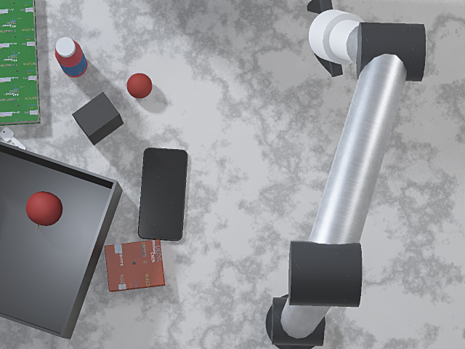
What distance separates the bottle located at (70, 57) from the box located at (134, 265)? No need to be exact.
0.4 m.
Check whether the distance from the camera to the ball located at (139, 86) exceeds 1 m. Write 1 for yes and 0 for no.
1
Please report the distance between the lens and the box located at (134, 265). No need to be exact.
2.3 m.
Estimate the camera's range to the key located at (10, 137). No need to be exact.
2.3 m.
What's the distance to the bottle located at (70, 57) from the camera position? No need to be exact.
2.2 m.
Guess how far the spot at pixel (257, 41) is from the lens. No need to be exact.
2.4 m.
